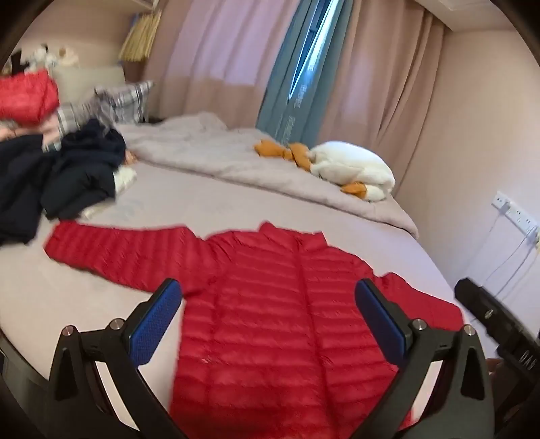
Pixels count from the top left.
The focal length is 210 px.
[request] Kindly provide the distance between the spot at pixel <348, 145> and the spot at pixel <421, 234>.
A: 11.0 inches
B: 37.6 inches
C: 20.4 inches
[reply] B: 37.6 inches
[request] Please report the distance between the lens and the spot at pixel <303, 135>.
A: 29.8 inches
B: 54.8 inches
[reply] B: 54.8 inches
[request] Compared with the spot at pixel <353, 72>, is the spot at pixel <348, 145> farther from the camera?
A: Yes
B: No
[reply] B: No
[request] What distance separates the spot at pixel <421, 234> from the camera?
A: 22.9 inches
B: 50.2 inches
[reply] B: 50.2 inches
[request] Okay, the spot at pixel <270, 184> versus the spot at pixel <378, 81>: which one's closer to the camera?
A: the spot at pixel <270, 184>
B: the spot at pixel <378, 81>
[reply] A: the spot at pixel <270, 184>
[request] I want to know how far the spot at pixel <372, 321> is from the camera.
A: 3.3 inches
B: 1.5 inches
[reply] A: 3.3 inches
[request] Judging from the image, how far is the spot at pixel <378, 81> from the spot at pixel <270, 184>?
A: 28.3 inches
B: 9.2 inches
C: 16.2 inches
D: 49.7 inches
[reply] D: 49.7 inches
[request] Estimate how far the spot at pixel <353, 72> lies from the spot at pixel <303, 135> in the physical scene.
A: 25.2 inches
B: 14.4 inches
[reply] A: 25.2 inches
